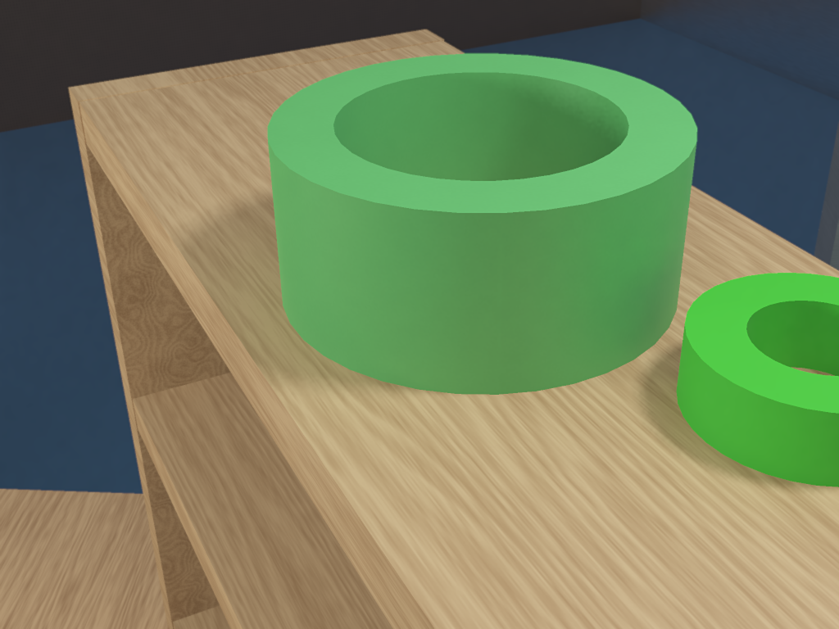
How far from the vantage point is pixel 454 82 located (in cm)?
32.4

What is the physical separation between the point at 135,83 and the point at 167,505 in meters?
0.213

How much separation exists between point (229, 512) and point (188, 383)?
0.319 feet

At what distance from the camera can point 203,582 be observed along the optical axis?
591mm

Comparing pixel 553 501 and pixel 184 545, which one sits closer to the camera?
pixel 553 501

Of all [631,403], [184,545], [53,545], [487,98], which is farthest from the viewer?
[53,545]

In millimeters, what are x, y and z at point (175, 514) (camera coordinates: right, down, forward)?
(-122, 100, 562)

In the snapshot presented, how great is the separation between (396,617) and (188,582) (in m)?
0.387

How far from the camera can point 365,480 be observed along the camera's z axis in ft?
0.793

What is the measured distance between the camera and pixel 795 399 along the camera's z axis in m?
0.232

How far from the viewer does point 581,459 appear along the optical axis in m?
0.247

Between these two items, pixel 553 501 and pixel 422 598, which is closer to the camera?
pixel 422 598

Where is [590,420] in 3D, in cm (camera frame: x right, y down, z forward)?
(3.9, 2.4, 25.9)

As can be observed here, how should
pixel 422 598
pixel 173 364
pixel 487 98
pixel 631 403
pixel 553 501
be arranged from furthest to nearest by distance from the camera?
pixel 173 364, pixel 487 98, pixel 631 403, pixel 553 501, pixel 422 598

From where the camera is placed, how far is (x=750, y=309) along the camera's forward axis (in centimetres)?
26.3

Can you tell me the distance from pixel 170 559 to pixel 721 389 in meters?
0.399

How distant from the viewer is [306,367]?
0.280m

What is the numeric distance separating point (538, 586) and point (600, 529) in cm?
2.1

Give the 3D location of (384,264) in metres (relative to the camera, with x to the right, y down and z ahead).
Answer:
(-0.008, -0.012, 0.256)

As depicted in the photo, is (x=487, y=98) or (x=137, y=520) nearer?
(x=487, y=98)

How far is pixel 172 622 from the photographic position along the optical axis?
0.594 meters

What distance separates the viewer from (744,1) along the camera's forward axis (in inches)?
139.36

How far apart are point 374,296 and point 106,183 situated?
9.51 inches
